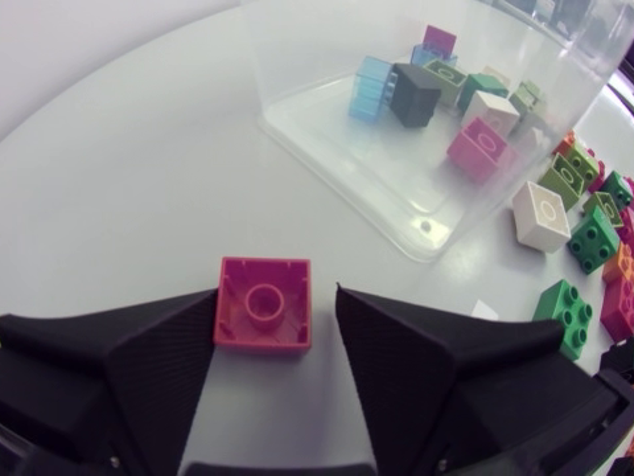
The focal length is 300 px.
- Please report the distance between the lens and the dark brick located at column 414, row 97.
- About 16.0 centimeters
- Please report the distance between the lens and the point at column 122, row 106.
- About 17.6 centimeters
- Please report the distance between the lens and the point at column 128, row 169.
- About 14.6 centimeters
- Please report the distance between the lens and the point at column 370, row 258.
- About 13.5 centimeters
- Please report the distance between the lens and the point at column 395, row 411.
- About 6.2 centimeters
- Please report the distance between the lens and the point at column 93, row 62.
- About 20.6 centimeters
